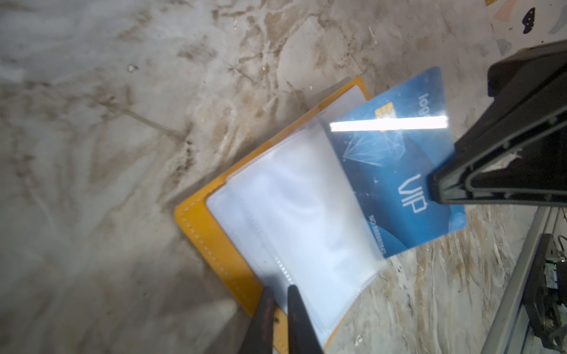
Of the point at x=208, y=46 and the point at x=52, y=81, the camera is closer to the point at x=52, y=81.
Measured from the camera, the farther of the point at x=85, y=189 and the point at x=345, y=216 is the point at x=345, y=216.
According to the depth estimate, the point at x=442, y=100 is 93 mm from the camera.
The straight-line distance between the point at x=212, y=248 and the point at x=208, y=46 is 99 mm.
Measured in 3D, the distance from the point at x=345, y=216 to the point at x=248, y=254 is 58 mm.
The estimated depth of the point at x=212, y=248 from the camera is 87 mm.
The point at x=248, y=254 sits 91 mm from the camera.
